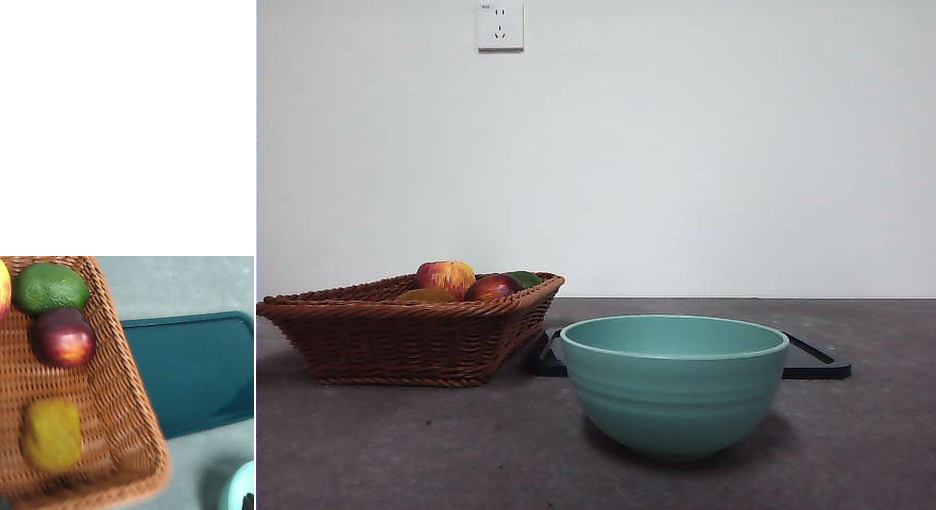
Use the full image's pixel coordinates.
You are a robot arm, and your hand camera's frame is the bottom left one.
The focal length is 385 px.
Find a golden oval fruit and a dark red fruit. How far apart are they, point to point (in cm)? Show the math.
Golden oval fruit: at (52, 433), depth ~ 33.5 cm
Dark red fruit: at (63, 337), depth ~ 37.7 cm
Difference in the image plane ~ 9.3 cm
Depth difference = 37.7 - 33.5 = 4.2 cm
Distance = sqrt(difference in the image plane**2 + depth difference**2) = sqrt(9.3**2 + 4.2**2) = 10.2 cm
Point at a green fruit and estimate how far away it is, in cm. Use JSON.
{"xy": [51, 287], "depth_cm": 40.0}
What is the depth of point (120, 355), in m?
0.398
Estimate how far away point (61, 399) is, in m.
0.355
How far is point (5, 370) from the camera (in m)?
0.399
